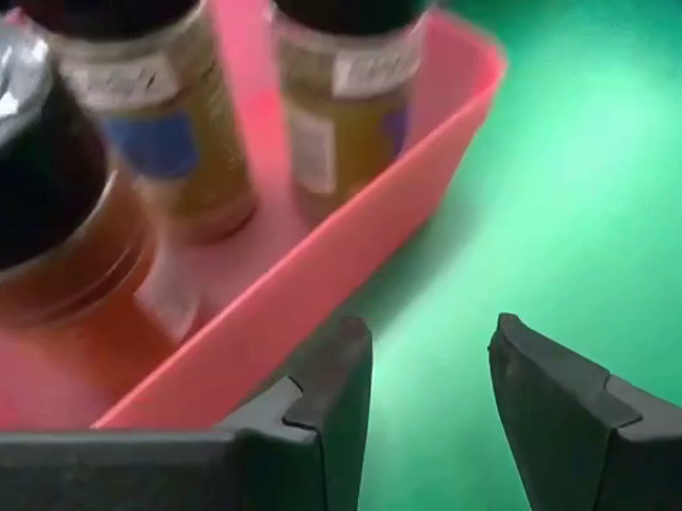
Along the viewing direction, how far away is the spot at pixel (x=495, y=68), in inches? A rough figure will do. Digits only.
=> 6
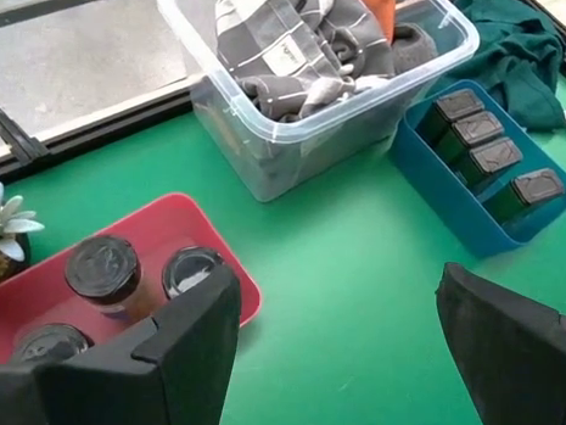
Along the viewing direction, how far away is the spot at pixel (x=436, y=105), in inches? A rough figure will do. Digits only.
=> 16
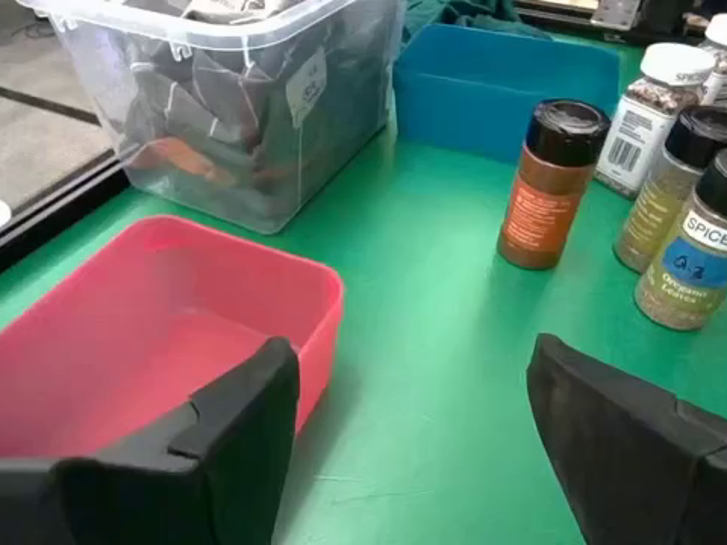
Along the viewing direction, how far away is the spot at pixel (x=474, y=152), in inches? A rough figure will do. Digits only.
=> 17
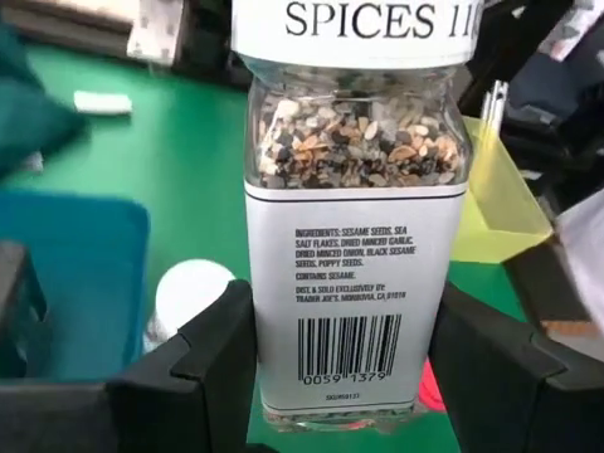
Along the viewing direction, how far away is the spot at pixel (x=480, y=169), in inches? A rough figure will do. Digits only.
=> 20
